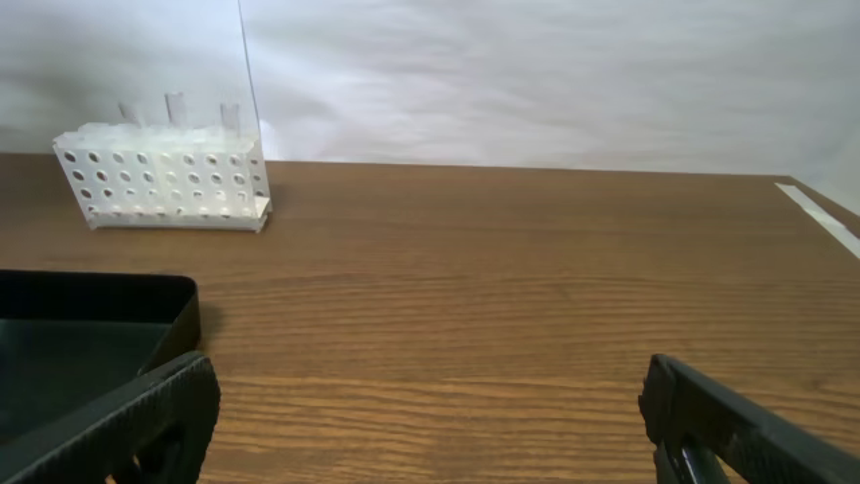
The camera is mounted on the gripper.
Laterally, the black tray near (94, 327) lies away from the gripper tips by 10.4 in to the left.
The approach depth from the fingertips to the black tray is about 6.1 in.
